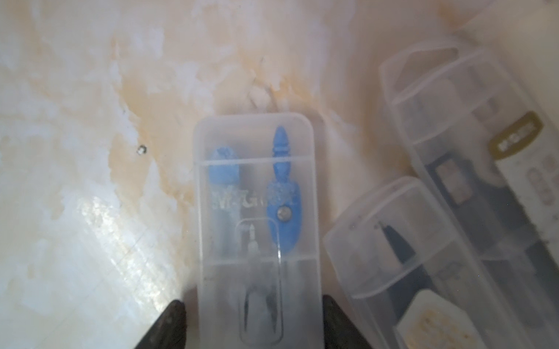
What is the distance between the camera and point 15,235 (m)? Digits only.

0.084

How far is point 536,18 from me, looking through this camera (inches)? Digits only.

4.0

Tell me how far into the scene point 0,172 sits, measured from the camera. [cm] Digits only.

8.4

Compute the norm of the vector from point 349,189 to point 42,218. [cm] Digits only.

12.1

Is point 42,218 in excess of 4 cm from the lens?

yes

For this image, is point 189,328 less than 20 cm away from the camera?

yes

